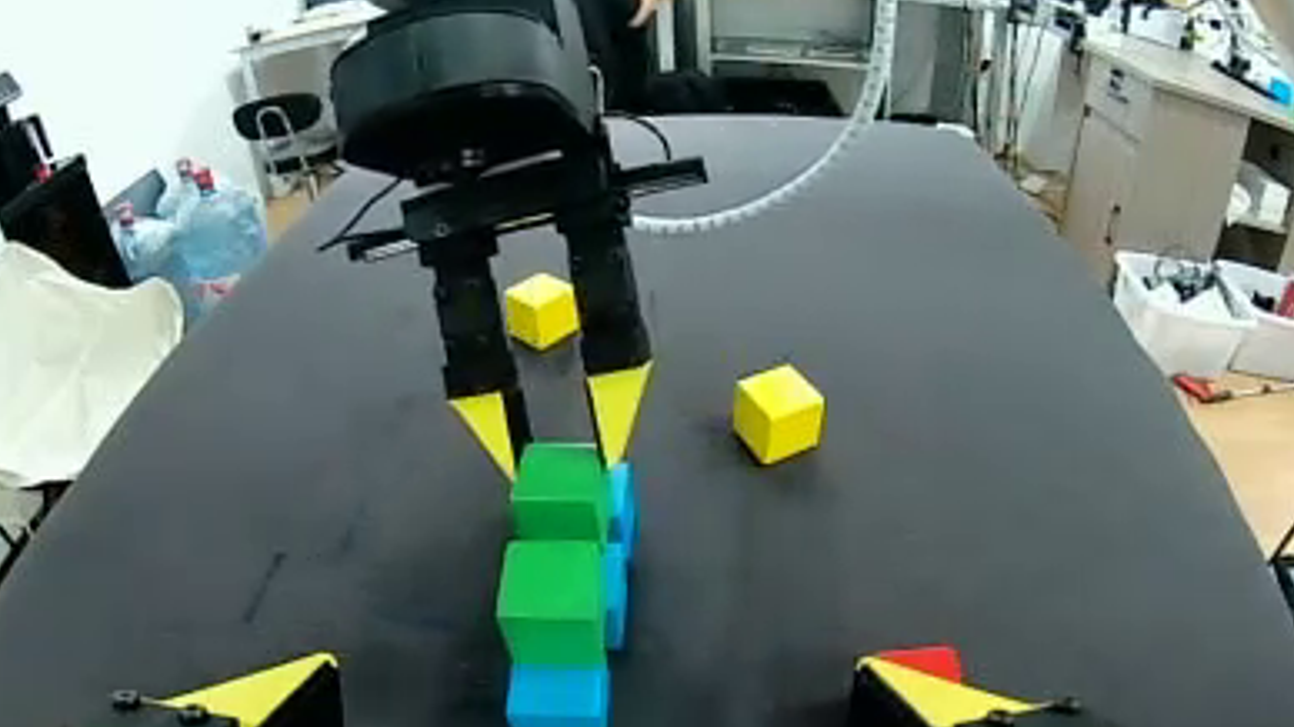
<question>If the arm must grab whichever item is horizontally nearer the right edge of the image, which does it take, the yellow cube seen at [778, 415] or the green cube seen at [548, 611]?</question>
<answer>the yellow cube</answer>
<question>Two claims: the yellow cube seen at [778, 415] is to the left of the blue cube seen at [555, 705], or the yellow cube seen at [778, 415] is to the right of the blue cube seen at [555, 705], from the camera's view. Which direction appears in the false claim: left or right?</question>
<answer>left</answer>
